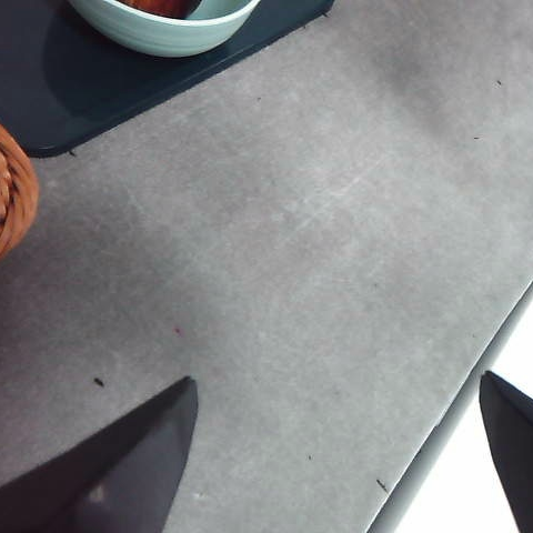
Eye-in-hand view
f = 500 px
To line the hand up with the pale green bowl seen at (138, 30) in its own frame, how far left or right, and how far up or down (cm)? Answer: 10.4cm to the left and 9.4cm up.
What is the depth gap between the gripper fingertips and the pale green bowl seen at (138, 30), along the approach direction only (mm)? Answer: 178mm.
